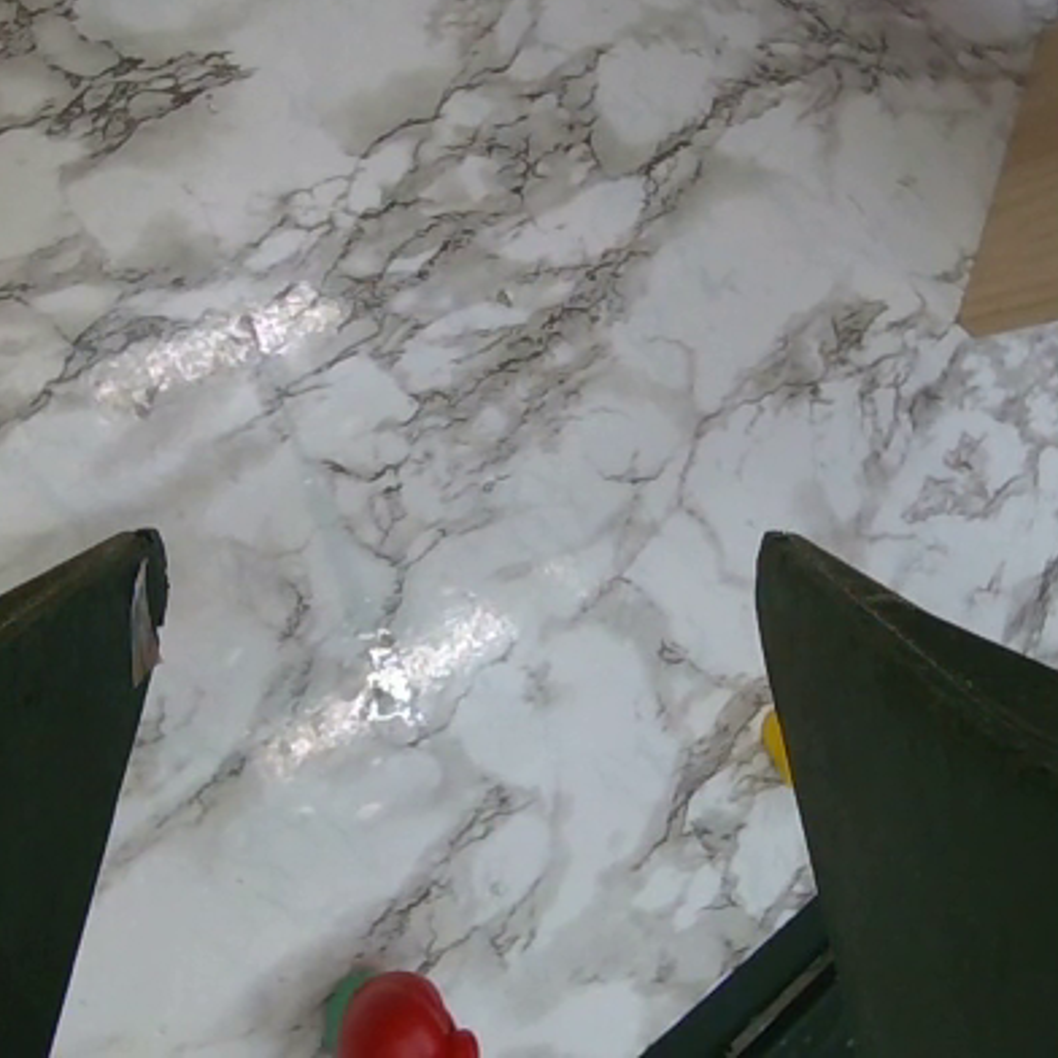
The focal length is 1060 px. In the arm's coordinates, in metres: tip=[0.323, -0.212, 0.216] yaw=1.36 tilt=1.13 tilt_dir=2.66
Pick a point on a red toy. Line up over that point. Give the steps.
Red toy: pixel (395, 1016)
Spot straight below the gripper: (157, 590)
Offset right in the picture ~ 0.065 m
Offset up in the picture ~ -0.120 m
Picture right, in the arm's axes = (cos(yaw), sin(yaw)) = (cos(1.36), sin(1.36)) = (0.209, 0.978)
Picture up, in the arm's axes = (-sin(yaw), cos(yaw)) = (-0.978, 0.209)
Move = offset right * picture right + offset up * picture up = 0.065 * (0.209, 0.978) + (-0.120) * (-0.978, 0.209) = (0.131, 0.038) m
New position = tip + move = (0.323, -0.212) + (0.131, 0.038) = (0.454, -0.174) m
Length of the move = sqrt(0.131**2 + 0.038**2) = 0.136 m
Lined up before the move (within 0.02 m)? 0.136 >= 0.02, so no
